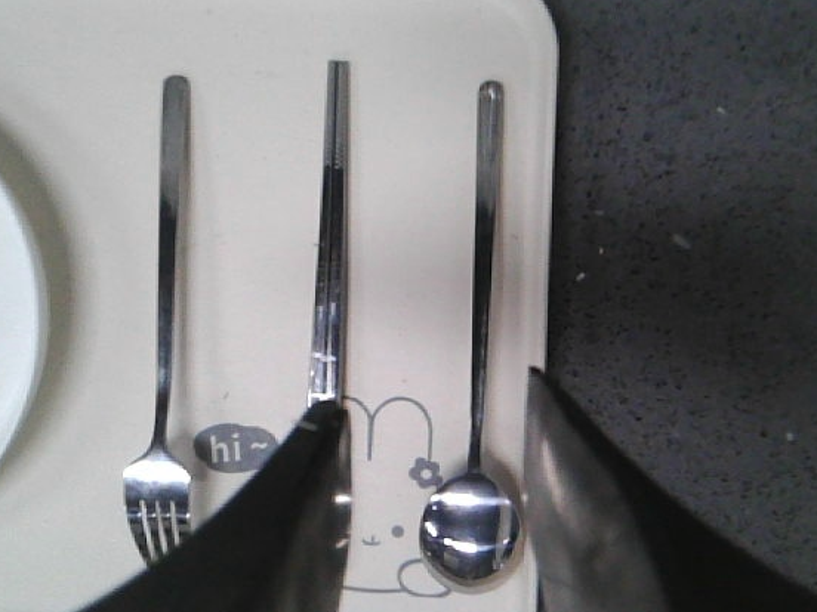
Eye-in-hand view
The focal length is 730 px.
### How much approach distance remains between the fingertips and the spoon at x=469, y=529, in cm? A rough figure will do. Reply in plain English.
11 cm ahead.

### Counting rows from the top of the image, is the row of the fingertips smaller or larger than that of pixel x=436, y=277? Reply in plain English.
The row number is larger for the fingertips.

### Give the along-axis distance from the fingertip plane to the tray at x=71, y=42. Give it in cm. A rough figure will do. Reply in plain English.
Around 19 cm forward.

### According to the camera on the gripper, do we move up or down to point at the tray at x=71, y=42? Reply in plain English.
Up in the wrist-cam view.

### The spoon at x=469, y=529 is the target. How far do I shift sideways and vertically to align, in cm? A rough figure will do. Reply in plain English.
Slide 1 cm to the right and 11 cm down.

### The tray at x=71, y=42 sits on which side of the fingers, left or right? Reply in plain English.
left

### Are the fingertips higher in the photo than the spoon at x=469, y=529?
Yes.

